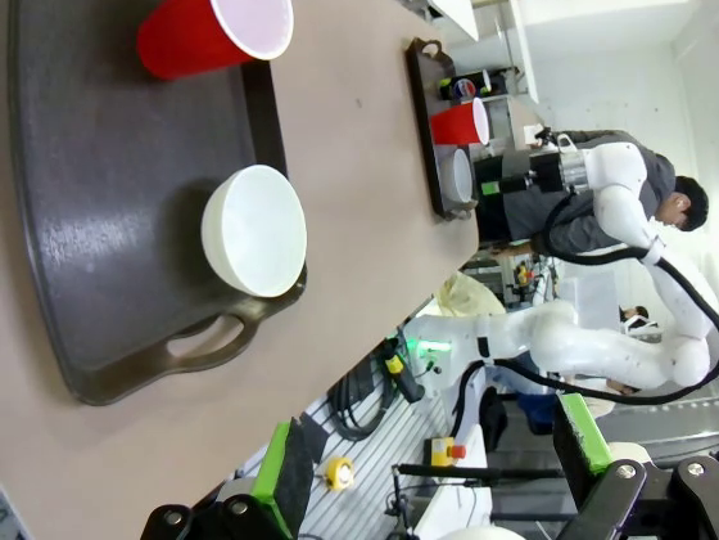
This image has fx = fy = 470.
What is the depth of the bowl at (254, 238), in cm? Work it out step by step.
Actual span ≈ 10.7 cm
Edges: (254, 165), (254, 295)
Span in pixels = 295 − 165 = 130 px
Distance = focal length × actual span / span in pixels = 470 × 10.7 / 130 = 38.7 cm
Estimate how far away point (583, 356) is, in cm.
94.1
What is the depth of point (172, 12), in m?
0.275
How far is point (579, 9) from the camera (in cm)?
363.7
